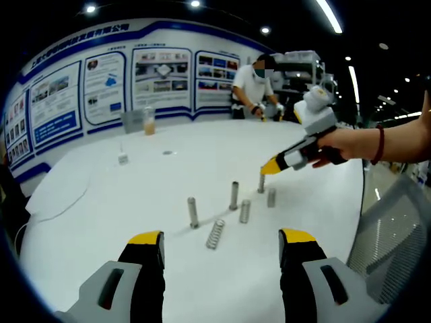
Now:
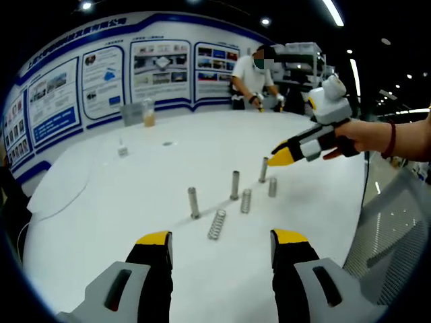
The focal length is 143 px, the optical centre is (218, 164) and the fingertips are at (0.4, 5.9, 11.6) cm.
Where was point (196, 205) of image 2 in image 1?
[196, 215]
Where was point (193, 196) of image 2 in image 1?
[192, 206]
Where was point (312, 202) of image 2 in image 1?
[310, 211]
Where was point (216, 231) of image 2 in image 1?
[214, 240]
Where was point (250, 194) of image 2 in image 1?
[249, 205]
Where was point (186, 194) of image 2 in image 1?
[185, 204]
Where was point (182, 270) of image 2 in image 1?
[181, 277]
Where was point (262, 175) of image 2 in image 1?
[261, 186]
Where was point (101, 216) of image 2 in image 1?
[100, 222]
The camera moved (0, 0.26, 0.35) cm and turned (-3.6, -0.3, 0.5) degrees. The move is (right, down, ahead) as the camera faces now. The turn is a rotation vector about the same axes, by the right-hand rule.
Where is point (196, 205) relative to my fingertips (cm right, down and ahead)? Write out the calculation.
Match in image 1: (196, 215)
Lens distortion: small
Corrected for the turn = (196, 215) rotated by (3.6, 0.3, -0.5) degrees = (198, 205)
Disparity in x = 198 − 196 = 2 px, too small to triangulate
Estimated depth ≈ 20.7 cm
Right of the camera ≈ -3.3 cm
Down from the camera ≈ 6.1 cm
Offset = (right, down, depth) − fingertips = (-3.3, 6.1, 20.7) − (0.4, 5.9, 11.6) = (-3.7, 0.2, 9.1) cm
Between the fingers? no
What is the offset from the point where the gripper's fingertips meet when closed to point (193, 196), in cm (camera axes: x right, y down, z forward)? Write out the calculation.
Match in image 1: (192, 206)
Lens distortion: small
Corrected for the turn = (192, 206) rotated by (3.6, 0.3, -0.5) degrees = (194, 197)
Disparity in x = 194 − 193 = 1 px, too small to triangulate
Estimated depth ≈ 19.5 cm
Right of the camera = (x − centre x) × depth / focal length = (193 − 218) × 19.5 / 143 = -3.4 cm
Down from the camera = (y − centre y) × depth / focal length = (196 − 164) × 19.5 / 143 = 4.4 cm
Offset = (right, down, depth) − fingertips = (-3.4, 4.4, 19.5) − (0.4, 5.9, 11.6) = (-3.8, -1.5, 7.9) cm
Between the fingers? no
